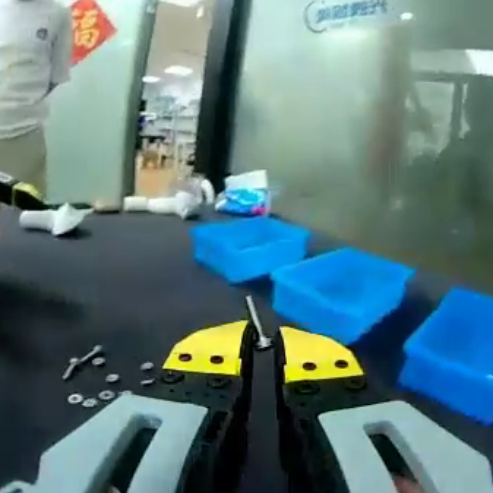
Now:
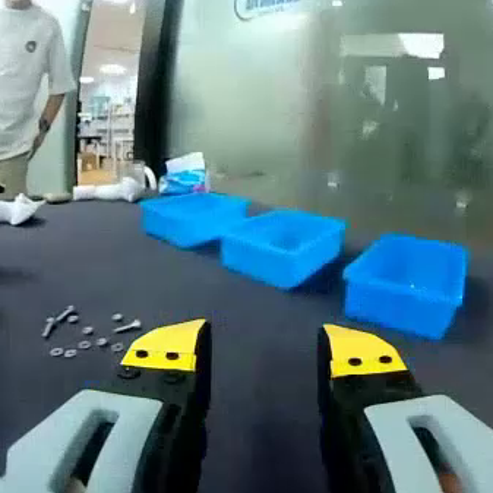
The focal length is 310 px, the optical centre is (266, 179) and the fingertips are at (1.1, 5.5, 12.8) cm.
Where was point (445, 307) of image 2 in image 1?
out of view
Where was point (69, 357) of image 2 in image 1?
[88, 407]
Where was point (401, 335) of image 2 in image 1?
[454, 416]
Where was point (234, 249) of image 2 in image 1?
[288, 295]
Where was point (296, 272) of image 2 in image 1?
[354, 327]
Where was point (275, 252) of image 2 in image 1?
[334, 307]
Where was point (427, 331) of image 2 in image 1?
[482, 414]
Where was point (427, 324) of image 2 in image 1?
[484, 406]
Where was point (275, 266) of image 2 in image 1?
[331, 322]
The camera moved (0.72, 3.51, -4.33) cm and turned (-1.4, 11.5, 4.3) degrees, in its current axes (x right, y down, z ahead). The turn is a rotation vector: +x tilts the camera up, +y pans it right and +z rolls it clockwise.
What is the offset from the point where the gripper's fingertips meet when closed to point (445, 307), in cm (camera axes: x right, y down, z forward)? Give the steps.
Same point in image 1: out of view, so can't triangulate
Estimated depth ≈ 22.4 cm
Right of the camera ≈ 15.8 cm
Down from the camera ≈ 11.4 cm
From the fingertips = (right, down, depth) − fingertips = (15.8, 11.4, 22.4) − (1.1, 5.5, 12.8) = (14.7, 5.9, 9.6) cm
Between the fingers? no
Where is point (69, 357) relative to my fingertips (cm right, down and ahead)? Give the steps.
Same point in image 1: (88, 407)
Lens distortion: too large to triangulate
Estimated depth ≈ 17.8 cm
Right of the camera ≈ -15.7 cm
Down from the camera ≈ 14.2 cm
From the fingertips = (right, down, depth) − fingertips = (-15.7, 14.2, 17.8) − (1.1, 5.5, 12.8) = (-16.8, 8.7, 5.0) cm
Between the fingers? no
